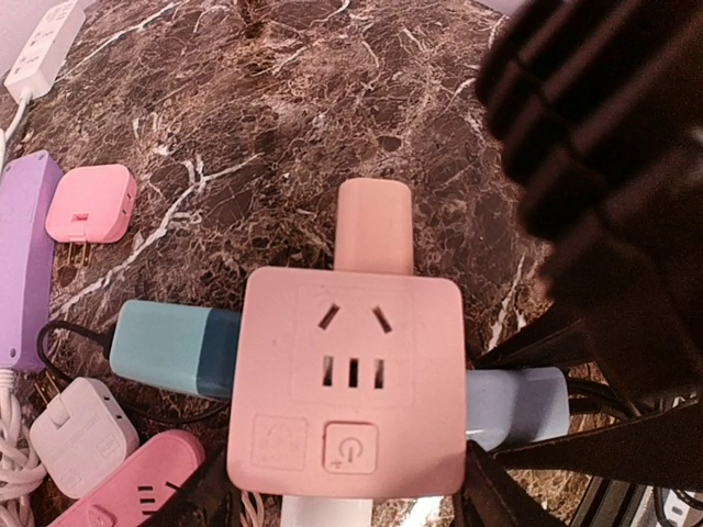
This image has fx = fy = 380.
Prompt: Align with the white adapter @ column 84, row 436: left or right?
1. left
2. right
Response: 1

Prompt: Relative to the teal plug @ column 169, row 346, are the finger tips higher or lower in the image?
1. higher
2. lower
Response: 2

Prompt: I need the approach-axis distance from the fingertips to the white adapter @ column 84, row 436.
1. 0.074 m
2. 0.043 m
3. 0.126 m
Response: 2

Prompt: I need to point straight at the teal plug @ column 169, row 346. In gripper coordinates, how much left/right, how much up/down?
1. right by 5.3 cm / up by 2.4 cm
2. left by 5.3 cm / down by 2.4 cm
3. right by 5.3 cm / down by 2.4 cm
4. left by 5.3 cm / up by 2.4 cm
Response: 4

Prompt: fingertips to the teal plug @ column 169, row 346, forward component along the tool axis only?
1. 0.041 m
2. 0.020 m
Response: 2

